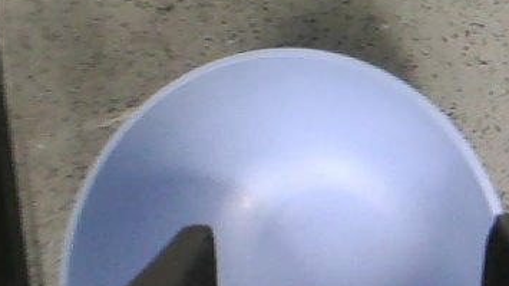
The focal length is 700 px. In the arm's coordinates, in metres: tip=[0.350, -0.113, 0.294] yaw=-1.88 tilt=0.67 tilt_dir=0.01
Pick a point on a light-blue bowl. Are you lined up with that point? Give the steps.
Light-blue bowl: pixel (280, 240)
Where the gripper would land if lowered vertically: (453, 270)
Offset right in the image ≈ -0.075 m
Offset up in the image ≈ 0.014 m
Image right, in the arm's axes = (cos(yaw), sin(yaw)) = (cos(-1.88), sin(-1.88)) = (-0.304, -0.953)
Image up, in the arm's axes = (-sin(yaw), cos(yaw)) = (0.953, -0.304)
Move = offset right * image right + offset up * image up = -0.075 * (-0.304, -0.953) + 0.014 * (0.953, -0.304) = (0.036, 0.067) m
Target = tip + move = (0.350, -0.113) + (0.036, 0.067) = (0.386, -0.046) m
Length of the move = sqrt(0.036^2 + 0.067^2) = 0.076 m
Lined up (within 0.02 m)? 0.076 >= 0.02, so no
